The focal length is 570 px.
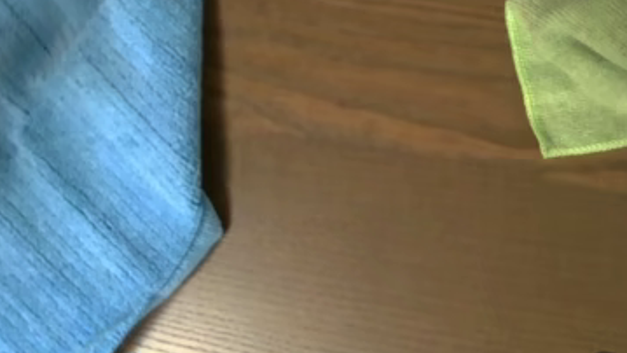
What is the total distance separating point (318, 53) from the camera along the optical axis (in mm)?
332

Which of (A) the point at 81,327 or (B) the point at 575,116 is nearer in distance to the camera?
(B) the point at 575,116

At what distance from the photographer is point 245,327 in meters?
0.335

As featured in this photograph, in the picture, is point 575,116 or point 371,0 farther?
point 371,0

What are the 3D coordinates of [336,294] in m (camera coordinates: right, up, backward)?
(0.014, -0.068, -0.326)

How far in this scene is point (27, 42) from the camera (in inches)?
14.15

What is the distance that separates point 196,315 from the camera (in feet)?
1.116

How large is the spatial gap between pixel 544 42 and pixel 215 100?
7.35 inches

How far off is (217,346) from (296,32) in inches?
7.50

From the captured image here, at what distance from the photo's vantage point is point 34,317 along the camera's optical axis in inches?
13.94

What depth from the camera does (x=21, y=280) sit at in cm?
35.7

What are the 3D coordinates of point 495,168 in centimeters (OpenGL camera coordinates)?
(10.3, 0.4, -31.3)

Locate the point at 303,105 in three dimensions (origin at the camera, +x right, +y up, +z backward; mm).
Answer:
(-5, 41, -333)

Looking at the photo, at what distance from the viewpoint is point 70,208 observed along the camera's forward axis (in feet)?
1.147

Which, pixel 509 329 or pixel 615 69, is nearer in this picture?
pixel 615 69

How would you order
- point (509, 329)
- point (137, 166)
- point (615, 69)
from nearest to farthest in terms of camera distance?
point (615, 69) < point (509, 329) < point (137, 166)

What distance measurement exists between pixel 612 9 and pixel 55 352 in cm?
36.2

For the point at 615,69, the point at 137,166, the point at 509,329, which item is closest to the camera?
the point at 615,69

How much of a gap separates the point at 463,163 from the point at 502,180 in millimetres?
24

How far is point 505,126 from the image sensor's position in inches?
12.32

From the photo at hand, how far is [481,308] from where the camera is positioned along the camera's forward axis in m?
0.312

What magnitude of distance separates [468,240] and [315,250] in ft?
0.289

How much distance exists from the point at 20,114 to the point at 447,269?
0.272 metres
